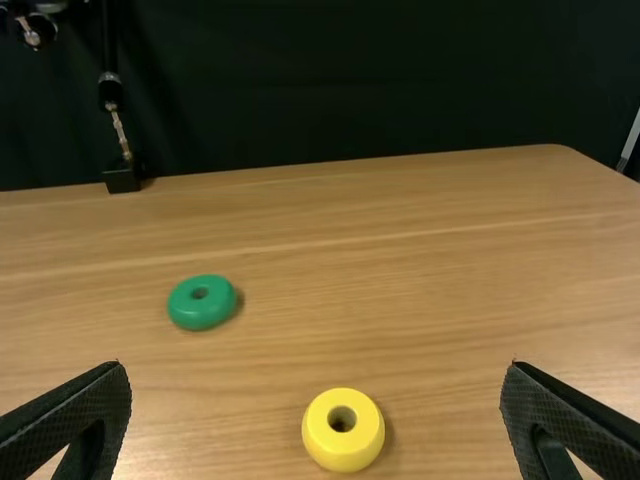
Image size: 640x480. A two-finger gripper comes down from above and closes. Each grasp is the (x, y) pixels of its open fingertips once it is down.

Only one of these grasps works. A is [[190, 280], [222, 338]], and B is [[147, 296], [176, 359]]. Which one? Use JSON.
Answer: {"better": "A", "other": "slips"}

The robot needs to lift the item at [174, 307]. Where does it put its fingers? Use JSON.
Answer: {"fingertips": [[157, 323], [248, 295]]}

